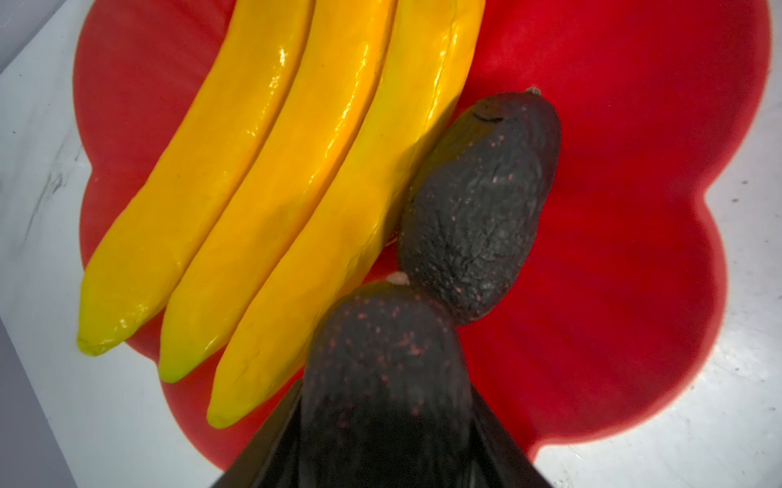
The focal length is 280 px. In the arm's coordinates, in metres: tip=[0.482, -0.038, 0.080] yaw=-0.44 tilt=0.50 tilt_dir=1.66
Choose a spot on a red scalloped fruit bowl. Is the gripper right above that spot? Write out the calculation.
Red scalloped fruit bowl: pixel (593, 344)
Spot straight below the gripper: (382, 399)
Gap right in the picture ≈ 0.071 m
Gap up in the picture ≈ 0.017 m
Picture right, in the arm's axes = (cos(yaw), sin(yaw)) = (cos(-0.44), sin(-0.44)) = (0.905, -0.426)
Picture up, in the arm's axes = (-sin(yaw), cos(yaw)) = (0.426, 0.905)
Move = gap right · picture right + gap up · picture up = 0.071 · (0.905, -0.426) + 0.017 · (0.426, 0.905) = (0.071, -0.015) m
New position = tip + move = (0.482, -0.038) + (0.071, -0.015) = (0.553, -0.053) m
Distance to move = √(0.071² + (-0.015)²) = 0.073 m
Lined up (within 0.02 m)? 0.073 ≥ 0.02, so no
